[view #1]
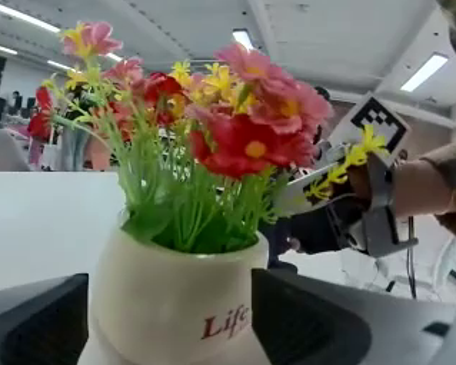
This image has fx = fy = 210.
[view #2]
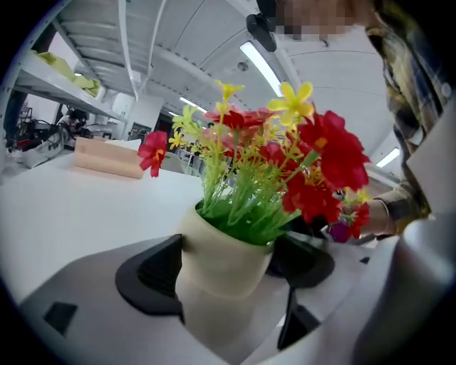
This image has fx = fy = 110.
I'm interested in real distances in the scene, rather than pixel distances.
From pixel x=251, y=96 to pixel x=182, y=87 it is 8.4ft.
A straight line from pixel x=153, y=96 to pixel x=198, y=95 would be 8.5ft long.
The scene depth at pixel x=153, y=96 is 11.8ft.
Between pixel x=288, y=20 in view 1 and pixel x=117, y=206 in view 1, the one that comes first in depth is pixel x=117, y=206 in view 1.
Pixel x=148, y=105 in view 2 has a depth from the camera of 11.9ft.
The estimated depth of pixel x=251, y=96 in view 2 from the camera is 8.3ft.
